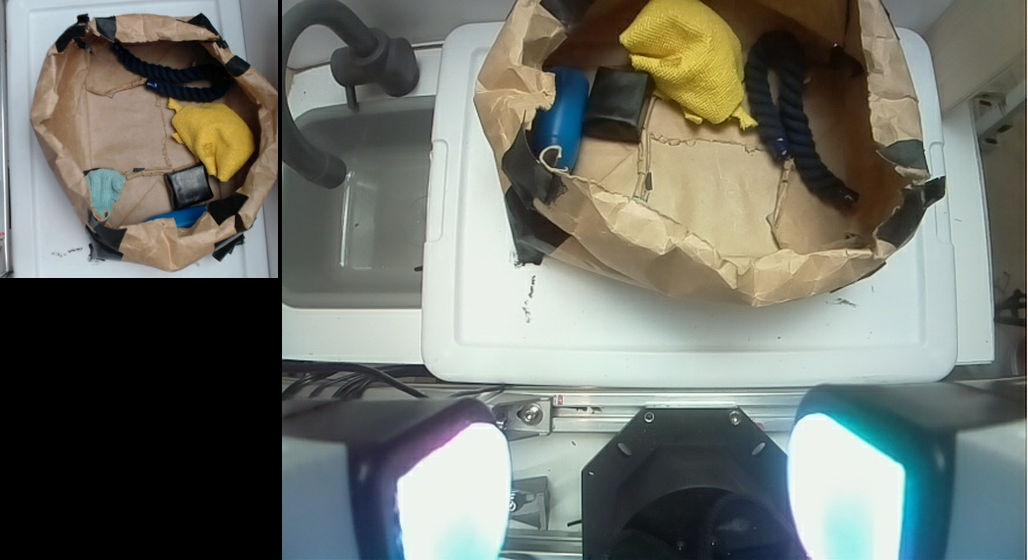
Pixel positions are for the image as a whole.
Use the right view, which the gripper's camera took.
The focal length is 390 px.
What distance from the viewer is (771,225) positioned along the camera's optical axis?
11.05 inches

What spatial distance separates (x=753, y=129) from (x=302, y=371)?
0.42 meters

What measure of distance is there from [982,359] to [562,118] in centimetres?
37.5

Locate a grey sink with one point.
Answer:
(352,223)

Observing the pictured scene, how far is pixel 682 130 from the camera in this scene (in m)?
0.29

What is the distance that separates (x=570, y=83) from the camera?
0.879ft

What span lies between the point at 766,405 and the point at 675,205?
16.3 cm

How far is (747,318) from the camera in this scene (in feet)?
0.93

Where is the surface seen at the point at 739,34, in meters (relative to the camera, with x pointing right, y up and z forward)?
(0.080, 0.195, 0.288)

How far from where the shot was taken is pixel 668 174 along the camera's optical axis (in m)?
0.29

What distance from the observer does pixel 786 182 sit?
0.927 ft

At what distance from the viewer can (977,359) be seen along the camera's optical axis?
11.22 inches

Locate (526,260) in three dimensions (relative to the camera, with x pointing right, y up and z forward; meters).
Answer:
(-0.080, 0.019, 0.284)

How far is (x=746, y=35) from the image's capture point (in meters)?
0.29

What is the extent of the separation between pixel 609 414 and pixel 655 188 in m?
0.17
